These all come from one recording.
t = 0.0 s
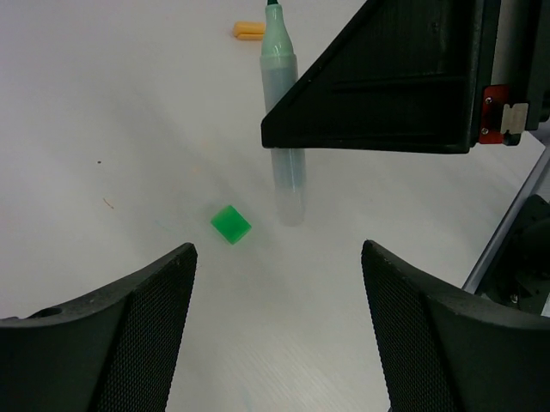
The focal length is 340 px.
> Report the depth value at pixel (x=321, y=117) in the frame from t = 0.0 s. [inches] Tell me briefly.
5.4 inches from the camera.
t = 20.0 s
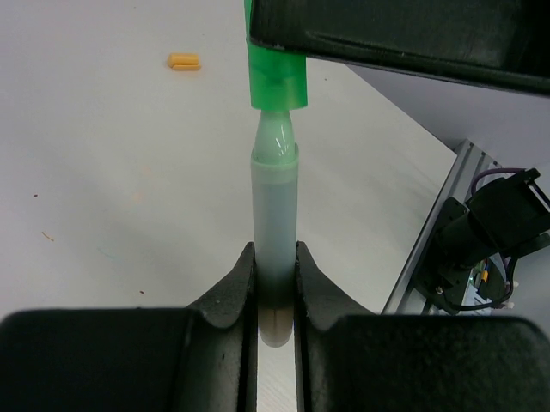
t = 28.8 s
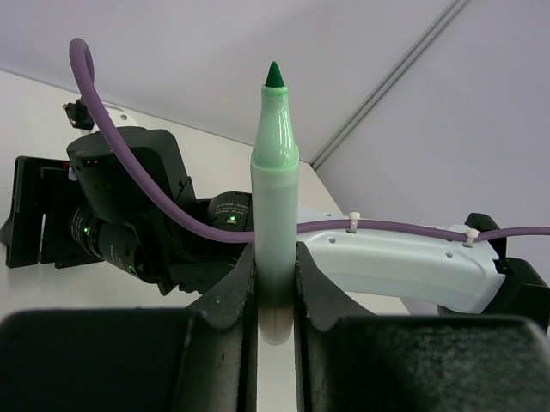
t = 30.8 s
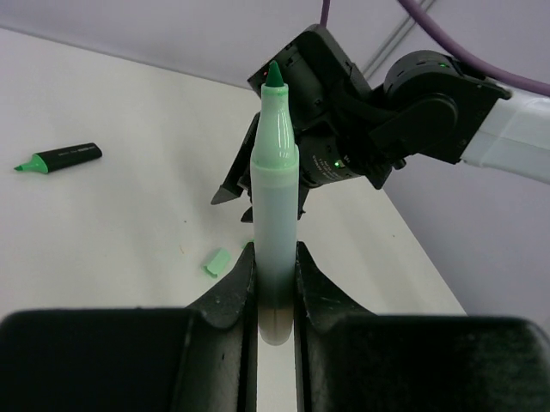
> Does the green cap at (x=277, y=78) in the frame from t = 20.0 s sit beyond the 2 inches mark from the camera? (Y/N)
Y.
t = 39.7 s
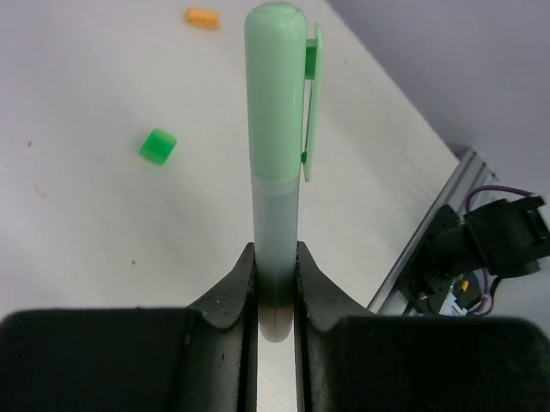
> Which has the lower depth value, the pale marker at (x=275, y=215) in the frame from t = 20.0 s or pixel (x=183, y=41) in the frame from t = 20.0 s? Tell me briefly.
The pale marker at (x=275, y=215) in the frame from t = 20.0 s, it seems.
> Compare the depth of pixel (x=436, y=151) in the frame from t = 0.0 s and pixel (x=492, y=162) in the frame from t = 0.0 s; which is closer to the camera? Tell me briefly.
Pixel (x=436, y=151) in the frame from t = 0.0 s, by the look of it.
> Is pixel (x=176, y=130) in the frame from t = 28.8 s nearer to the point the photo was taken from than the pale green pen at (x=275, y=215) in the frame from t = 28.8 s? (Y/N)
N.
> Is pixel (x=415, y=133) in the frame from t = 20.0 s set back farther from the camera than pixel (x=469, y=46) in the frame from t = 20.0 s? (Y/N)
Y.
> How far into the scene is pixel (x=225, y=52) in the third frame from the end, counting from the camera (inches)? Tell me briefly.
Depth: 27.5 inches.
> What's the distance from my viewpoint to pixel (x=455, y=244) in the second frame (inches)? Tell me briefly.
Its depth is about 17.5 inches.
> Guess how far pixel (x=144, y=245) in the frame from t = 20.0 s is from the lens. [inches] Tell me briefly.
Roughly 12.9 inches from the viewpoint.
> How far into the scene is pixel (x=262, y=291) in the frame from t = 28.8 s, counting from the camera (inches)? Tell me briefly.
Estimated at 4.6 inches.
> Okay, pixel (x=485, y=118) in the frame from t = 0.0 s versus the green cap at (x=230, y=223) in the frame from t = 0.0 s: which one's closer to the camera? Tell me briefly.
Pixel (x=485, y=118) in the frame from t = 0.0 s.
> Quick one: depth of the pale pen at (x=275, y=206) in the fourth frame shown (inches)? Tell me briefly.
It's 3.9 inches away.
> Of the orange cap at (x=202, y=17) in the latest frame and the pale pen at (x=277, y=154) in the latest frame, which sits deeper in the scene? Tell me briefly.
It's the orange cap.
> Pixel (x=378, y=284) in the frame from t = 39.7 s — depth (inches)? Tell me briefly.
Its depth is about 16.6 inches.
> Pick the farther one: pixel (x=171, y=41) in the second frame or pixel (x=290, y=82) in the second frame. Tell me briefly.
That would be pixel (x=171, y=41) in the second frame.
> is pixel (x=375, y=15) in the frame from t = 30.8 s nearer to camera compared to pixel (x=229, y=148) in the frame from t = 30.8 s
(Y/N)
N.
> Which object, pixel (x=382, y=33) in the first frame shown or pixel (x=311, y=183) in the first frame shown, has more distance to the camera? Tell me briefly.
Pixel (x=311, y=183) in the first frame shown is farther.
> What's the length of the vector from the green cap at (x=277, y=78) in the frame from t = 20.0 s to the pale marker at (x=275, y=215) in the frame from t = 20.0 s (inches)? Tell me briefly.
Best guess: 1.5 inches.
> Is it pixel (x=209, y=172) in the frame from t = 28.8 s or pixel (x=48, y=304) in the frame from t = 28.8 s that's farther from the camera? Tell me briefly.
I think pixel (x=209, y=172) in the frame from t = 28.8 s.
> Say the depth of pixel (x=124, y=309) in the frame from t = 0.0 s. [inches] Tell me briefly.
The camera is 3.2 inches from pixel (x=124, y=309) in the frame from t = 0.0 s.
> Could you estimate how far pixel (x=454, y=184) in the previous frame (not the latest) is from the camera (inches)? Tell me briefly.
Around 31.3 inches.
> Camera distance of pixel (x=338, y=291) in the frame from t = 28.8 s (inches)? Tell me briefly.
3.7 inches or so.
